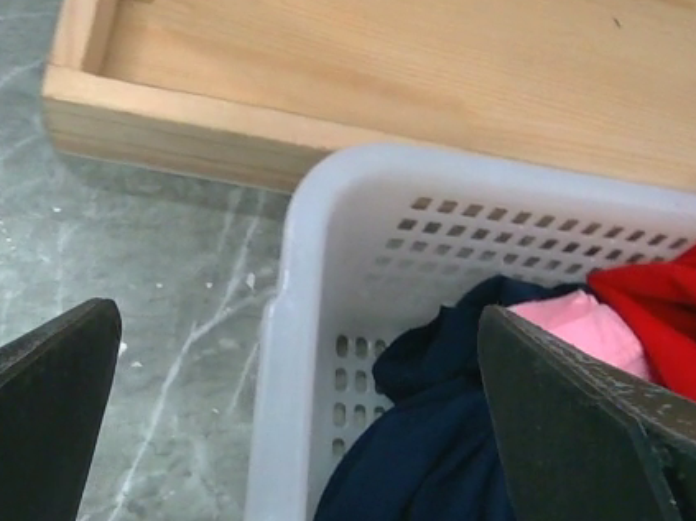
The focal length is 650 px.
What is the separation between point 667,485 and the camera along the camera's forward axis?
8.4cm

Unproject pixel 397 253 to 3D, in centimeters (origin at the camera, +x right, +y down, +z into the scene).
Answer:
(2.0, -0.3, 27.1)

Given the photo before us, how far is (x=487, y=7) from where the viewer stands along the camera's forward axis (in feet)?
1.322

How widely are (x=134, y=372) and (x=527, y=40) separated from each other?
1.002 ft

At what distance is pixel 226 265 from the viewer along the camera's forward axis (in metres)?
0.305

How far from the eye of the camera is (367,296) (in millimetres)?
291

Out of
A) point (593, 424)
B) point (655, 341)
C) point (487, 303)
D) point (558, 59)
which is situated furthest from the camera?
point (558, 59)

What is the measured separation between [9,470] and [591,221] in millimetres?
227

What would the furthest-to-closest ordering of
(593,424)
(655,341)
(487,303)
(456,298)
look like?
1. (456,298)
2. (487,303)
3. (655,341)
4. (593,424)

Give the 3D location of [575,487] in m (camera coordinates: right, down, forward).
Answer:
(0.037, 0.037, 0.108)

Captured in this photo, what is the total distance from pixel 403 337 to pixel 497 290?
57 mm

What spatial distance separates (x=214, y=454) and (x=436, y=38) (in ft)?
0.868

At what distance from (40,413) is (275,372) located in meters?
0.090

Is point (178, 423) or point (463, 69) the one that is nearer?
point (178, 423)

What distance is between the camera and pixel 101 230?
291mm

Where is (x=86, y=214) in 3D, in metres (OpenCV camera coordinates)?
(-0.122, -0.021, 0.291)

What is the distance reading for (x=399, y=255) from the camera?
0.271 metres

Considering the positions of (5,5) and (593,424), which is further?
(5,5)

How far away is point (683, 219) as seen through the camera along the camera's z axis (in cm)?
26.3

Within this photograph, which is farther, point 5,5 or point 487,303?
point 5,5

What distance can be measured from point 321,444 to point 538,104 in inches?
9.43

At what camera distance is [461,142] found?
365mm

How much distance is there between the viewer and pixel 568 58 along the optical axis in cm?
41.1
